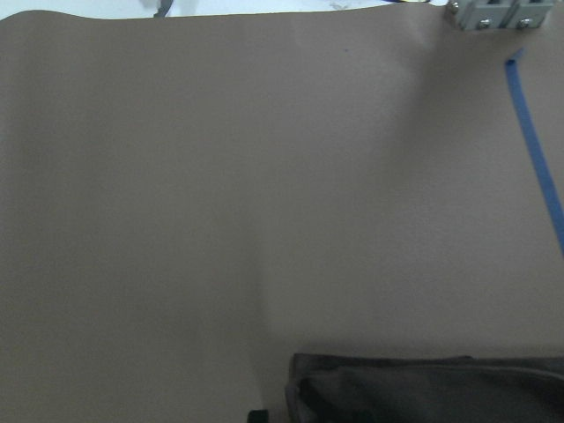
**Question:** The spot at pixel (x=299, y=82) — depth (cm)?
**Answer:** 30.1cm.

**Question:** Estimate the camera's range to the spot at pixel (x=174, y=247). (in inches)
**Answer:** 9.9in.

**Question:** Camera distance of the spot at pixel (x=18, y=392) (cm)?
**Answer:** 21.7cm.

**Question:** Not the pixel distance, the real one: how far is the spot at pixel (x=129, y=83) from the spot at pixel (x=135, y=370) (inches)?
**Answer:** 7.7in.

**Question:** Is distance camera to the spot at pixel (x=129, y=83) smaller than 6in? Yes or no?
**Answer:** No.

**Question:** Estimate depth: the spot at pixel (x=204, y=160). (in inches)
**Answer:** 10.8in.

